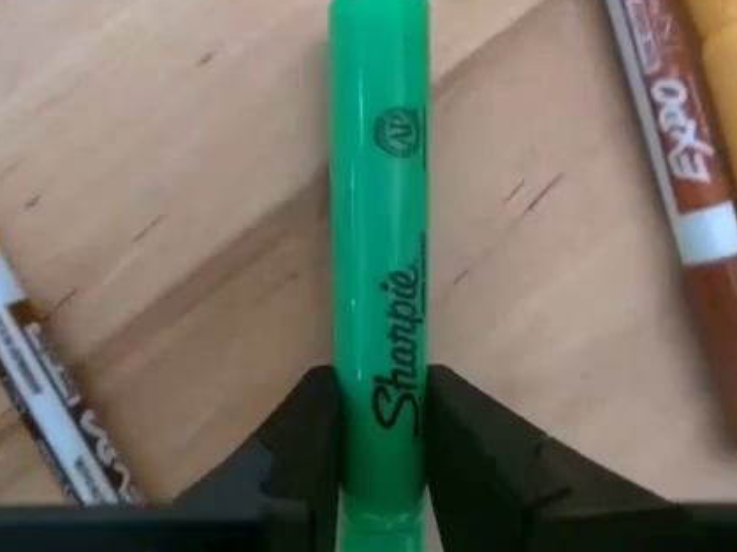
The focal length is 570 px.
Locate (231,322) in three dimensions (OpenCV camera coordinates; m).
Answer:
(-0.025, 0.008, 0.100)

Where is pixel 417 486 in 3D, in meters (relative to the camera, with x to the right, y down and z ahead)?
(0.008, 0.034, 0.091)

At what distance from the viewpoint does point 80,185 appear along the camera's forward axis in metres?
0.10

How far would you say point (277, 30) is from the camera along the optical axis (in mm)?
103

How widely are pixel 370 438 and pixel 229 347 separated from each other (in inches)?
1.20

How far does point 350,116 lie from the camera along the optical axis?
0.09 m

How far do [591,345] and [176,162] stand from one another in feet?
0.28

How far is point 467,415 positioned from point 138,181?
0.220 feet

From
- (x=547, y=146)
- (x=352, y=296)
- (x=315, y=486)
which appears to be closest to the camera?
(x=315, y=486)

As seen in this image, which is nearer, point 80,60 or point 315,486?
point 315,486

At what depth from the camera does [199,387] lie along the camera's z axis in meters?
0.10

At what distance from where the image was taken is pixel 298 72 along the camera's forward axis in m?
0.10

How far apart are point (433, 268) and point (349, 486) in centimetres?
4.3

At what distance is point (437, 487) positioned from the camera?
0.09 m

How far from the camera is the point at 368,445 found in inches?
3.48

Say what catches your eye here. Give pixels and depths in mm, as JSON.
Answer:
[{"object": "white-tipped brown marker", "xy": [11, 354], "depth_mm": 83}, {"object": "green marker", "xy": [380, 239], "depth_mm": 87}]

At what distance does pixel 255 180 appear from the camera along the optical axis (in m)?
0.10
